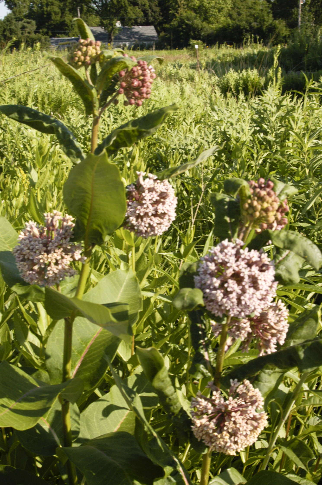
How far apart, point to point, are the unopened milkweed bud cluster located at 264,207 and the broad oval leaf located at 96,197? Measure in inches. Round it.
7in
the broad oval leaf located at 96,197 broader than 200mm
no
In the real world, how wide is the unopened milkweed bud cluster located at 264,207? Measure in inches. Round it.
I'd put it at 2in.
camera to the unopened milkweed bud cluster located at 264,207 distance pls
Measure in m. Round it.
0.57m from the camera.
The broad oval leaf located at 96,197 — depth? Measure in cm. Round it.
The camera is 60cm from the broad oval leaf located at 96,197.
